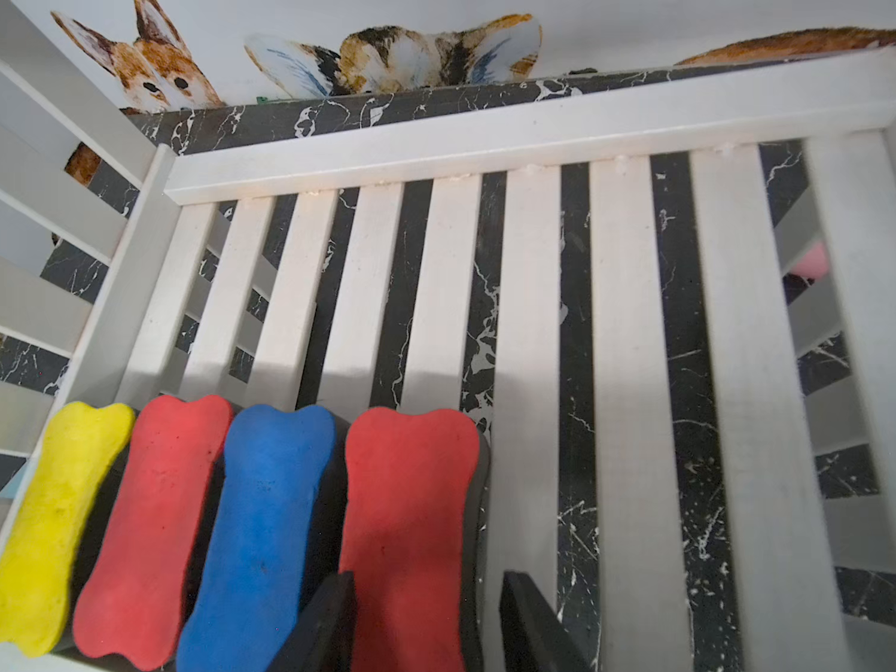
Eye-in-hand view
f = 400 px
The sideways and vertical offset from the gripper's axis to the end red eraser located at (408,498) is 0.6cm left and 1.4cm up.
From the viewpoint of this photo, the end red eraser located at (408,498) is 10.1cm away.
